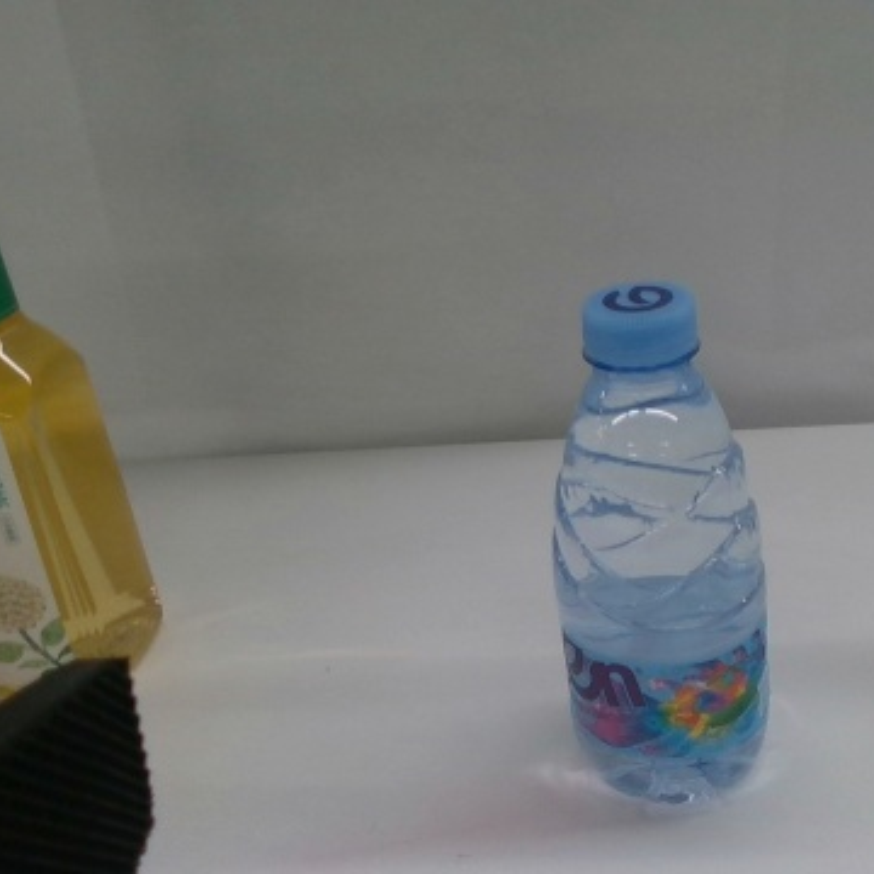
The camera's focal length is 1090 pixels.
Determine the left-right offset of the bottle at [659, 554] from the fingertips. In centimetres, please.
2.3 centimetres right
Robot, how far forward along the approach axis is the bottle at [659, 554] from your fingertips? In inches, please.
6.9 inches
